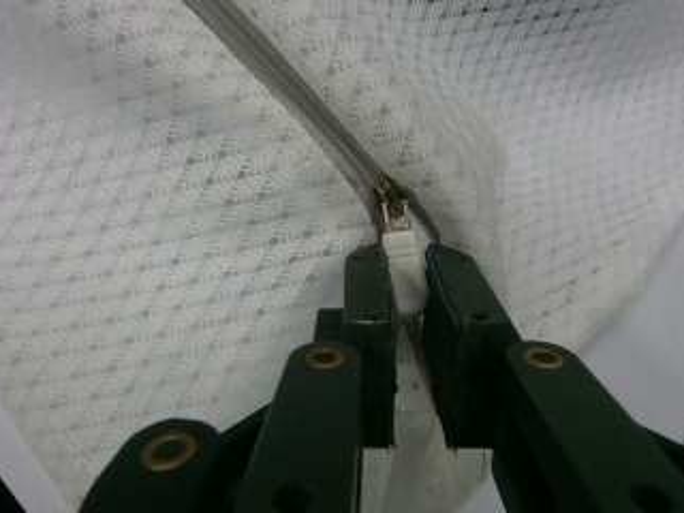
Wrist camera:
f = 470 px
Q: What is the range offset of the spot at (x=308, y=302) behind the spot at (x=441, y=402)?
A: About 2.5 cm
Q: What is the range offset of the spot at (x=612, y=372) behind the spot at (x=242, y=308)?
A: About 3.7 cm
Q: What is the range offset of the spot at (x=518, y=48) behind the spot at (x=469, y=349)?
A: About 9.6 cm
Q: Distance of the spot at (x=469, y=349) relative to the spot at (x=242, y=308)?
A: About 5.1 cm
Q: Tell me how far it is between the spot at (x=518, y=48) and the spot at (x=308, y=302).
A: About 13.1 cm
